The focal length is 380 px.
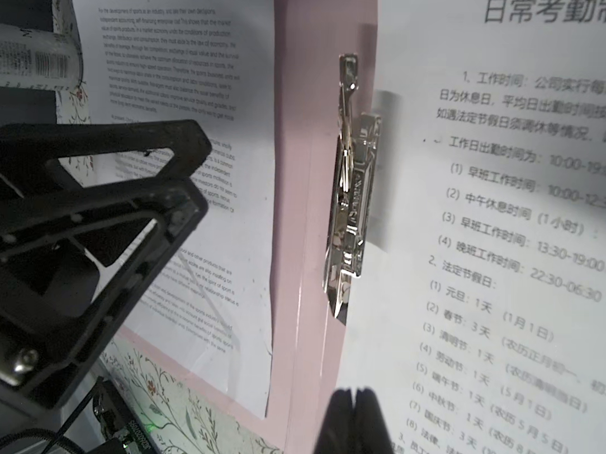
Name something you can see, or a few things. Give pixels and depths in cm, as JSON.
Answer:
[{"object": "clip bar", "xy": [351, 193], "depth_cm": 17.9}]

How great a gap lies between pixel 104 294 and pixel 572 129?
16.3 cm

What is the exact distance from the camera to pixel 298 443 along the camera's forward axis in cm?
25.7

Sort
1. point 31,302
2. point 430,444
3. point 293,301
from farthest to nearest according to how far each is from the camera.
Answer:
1. point 293,301
2. point 430,444
3. point 31,302

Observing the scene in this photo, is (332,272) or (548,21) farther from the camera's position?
(332,272)

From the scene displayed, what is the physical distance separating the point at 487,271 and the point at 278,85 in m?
0.145

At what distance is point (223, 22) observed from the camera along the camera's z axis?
9.35 inches

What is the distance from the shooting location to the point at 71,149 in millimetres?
159

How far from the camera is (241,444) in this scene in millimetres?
315

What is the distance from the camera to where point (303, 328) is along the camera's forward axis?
0.766 ft

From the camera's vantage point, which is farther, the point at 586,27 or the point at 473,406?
the point at 473,406

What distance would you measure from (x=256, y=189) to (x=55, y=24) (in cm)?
41.1

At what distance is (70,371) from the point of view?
0.453ft

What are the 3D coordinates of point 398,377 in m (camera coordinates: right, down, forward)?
(0.048, 0.068, 0.184)

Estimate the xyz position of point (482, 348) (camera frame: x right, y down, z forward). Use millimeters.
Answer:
(75, 47, 150)

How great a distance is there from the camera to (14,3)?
49.5 centimetres

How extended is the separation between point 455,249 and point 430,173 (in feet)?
0.104

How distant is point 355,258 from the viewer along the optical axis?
18.7 cm
